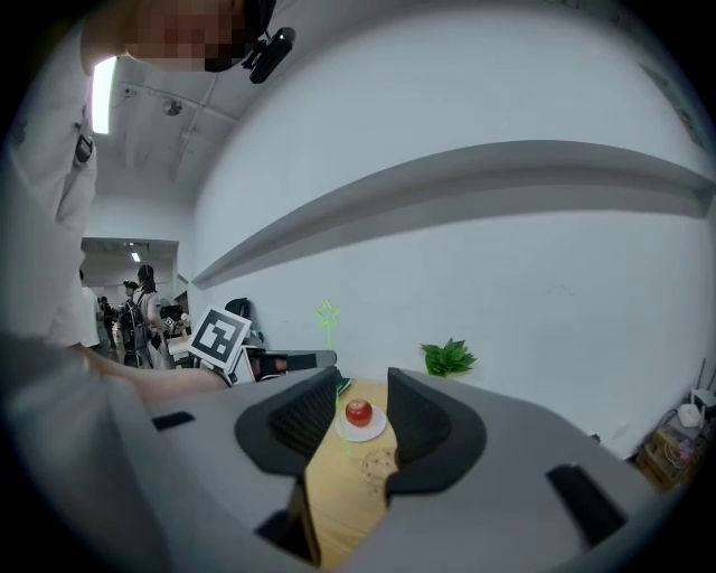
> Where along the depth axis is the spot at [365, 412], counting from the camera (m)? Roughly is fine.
~0.42 metres
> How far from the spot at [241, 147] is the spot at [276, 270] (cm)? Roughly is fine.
~127 centimetres
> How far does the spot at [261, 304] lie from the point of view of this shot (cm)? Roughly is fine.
~110 centimetres
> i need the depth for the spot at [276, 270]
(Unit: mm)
~980 millimetres
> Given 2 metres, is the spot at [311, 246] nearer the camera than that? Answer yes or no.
yes
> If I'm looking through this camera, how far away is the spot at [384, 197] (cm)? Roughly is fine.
~62 centimetres
